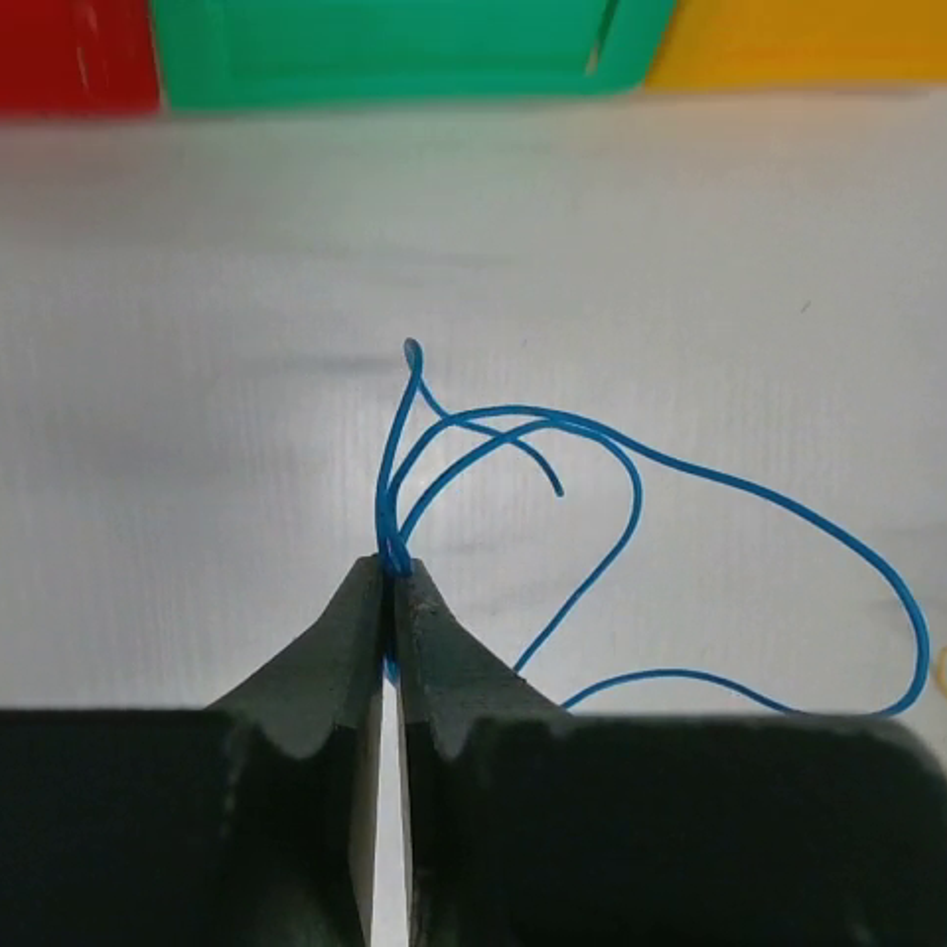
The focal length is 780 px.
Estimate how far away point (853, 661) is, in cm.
27.1
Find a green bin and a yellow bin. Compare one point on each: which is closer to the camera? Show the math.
Green bin: pixel (231, 54), depth ≈ 16.7 cm
Yellow bin: pixel (723, 44), depth ≈ 18.8 cm
Depths: 16.7 < 18.8
Answer: green bin
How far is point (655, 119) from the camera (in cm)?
23.0
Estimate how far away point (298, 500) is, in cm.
22.5
